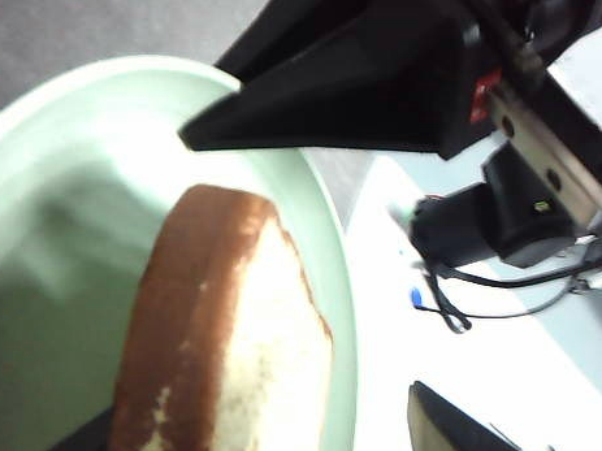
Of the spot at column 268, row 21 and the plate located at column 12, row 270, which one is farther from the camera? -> the spot at column 268, row 21
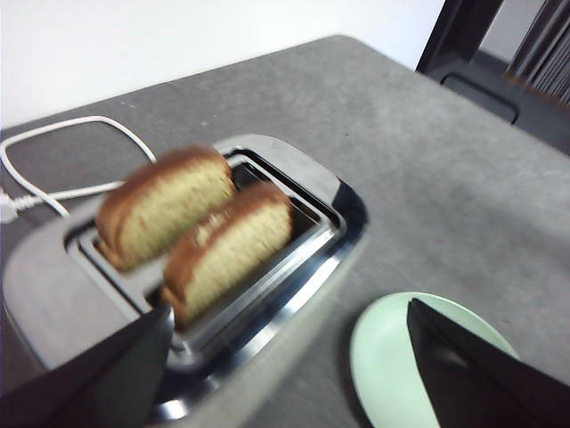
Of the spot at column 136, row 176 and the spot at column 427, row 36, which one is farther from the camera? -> the spot at column 427, row 36
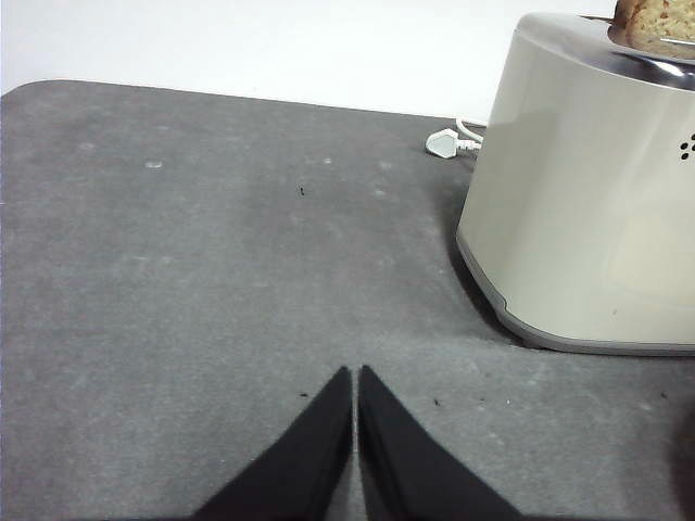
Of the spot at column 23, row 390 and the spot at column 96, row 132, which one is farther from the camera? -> the spot at column 96, row 132
